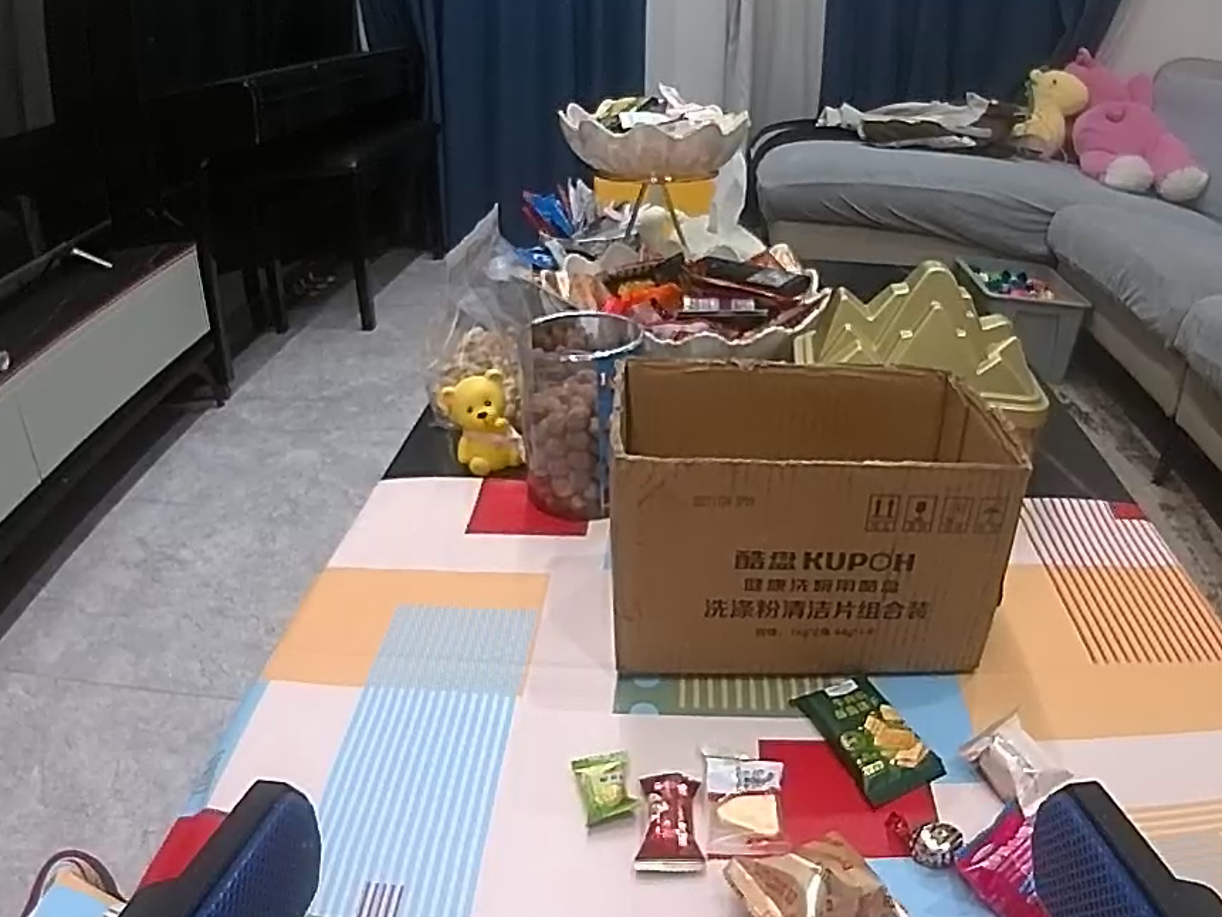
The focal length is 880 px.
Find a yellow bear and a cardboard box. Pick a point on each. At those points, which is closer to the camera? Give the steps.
Yellow bear: at (476, 399), depth: about 71.8 cm
Cardboard box: at (808, 520), depth: about 47.1 cm
Depths: 47.1 < 71.8
Closer to the camera: cardboard box
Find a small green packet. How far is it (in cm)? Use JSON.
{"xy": [879, 744], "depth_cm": 48.1}
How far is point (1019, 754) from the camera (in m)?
0.447
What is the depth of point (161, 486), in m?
1.527
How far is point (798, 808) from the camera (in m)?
0.455
